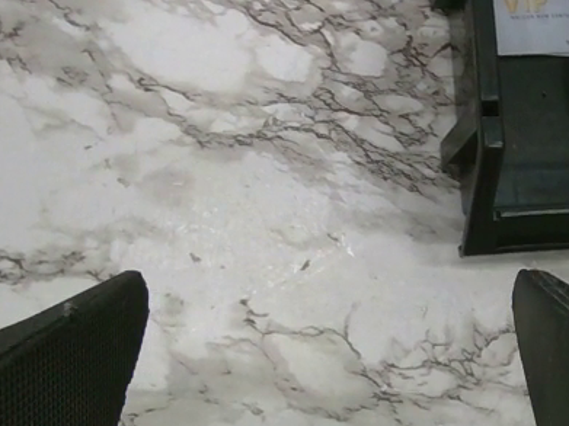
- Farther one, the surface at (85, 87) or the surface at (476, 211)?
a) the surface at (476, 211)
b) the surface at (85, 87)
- b)
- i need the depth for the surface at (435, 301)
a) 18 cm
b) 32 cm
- b)
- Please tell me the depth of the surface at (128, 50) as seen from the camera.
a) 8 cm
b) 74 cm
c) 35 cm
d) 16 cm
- c)
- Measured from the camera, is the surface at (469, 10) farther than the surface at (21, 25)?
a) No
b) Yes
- a)
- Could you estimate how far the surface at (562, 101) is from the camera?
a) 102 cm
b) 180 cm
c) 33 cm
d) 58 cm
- c)
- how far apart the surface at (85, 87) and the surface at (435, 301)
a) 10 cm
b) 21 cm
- b)
